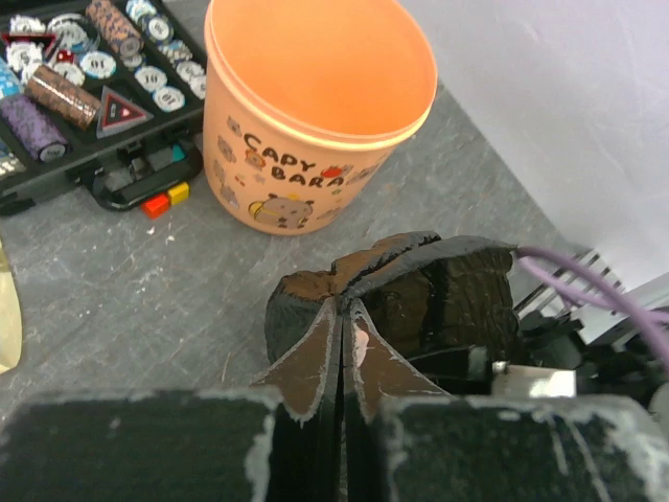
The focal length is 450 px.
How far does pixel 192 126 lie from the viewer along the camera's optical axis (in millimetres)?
592

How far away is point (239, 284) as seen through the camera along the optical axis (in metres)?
0.569

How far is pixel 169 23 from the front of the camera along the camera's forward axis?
0.636 m

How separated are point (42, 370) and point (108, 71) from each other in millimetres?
360

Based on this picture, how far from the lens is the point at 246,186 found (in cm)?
50.4

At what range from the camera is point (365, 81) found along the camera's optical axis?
0.560 metres

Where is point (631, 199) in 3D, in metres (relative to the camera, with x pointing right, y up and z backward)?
(0.482, 0.084, -0.711)

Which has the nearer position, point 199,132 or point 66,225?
point 66,225

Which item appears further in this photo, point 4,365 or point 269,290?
point 269,290

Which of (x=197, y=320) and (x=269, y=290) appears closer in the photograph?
(x=197, y=320)

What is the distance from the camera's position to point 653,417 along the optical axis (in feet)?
0.775

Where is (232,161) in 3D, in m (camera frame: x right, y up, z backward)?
(-0.108, 0.095, -0.483)

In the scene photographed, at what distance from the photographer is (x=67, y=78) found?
0.546 metres

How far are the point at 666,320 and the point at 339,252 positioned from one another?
39.5 centimetres

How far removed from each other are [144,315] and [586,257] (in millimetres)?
725

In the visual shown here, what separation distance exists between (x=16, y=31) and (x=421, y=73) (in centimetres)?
47.9

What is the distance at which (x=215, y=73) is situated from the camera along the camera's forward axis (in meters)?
0.404

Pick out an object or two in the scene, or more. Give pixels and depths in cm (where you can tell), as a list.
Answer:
- bag [421, 298]
- bin [317, 105]: 62.1 cm
